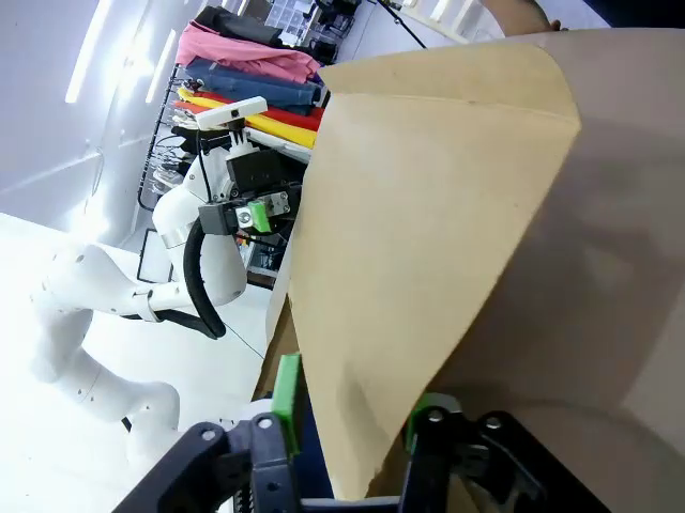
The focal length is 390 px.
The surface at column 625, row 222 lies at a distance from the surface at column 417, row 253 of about 10.0 cm.
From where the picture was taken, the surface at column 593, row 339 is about 14.7 cm away.
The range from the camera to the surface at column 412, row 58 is 17.0 cm.
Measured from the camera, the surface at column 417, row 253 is 14.8 cm away.
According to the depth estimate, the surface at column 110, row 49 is 270.2 cm from the camera.
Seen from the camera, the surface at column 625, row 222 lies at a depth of 14.2 cm.
